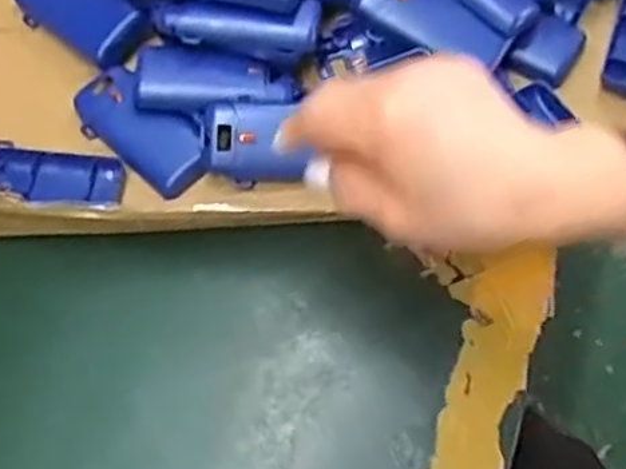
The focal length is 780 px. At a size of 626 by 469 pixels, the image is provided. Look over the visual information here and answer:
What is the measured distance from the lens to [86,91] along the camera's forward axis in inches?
18.63

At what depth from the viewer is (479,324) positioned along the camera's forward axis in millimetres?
415

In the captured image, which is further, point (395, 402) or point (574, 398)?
point (574, 398)

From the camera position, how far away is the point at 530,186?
291 millimetres

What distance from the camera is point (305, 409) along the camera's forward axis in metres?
0.39

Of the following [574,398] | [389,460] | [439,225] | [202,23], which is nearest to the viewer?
[439,225]

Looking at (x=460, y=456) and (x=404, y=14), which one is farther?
(x=404, y=14)

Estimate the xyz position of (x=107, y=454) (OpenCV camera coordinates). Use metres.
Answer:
(-0.105, 0.113, 0.398)

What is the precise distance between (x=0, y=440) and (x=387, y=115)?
0.27 metres

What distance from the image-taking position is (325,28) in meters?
0.48

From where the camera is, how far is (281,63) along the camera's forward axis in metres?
0.45

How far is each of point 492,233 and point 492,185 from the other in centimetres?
1.9

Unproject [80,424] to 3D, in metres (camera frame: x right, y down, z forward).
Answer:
(-0.120, 0.098, 0.404)

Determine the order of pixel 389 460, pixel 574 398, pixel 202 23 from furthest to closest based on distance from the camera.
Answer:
pixel 574 398
pixel 202 23
pixel 389 460

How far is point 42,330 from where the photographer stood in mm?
422

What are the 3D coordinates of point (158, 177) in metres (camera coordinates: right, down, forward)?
(-0.088, -0.033, 0.446)

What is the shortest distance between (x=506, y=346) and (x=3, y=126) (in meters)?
0.32

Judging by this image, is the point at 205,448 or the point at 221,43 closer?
the point at 205,448

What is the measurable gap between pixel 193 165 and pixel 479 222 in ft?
0.66

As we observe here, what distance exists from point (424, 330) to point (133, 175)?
190mm

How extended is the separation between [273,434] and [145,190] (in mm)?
159

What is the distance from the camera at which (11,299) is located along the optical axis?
1.398 feet

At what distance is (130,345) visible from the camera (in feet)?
1.37
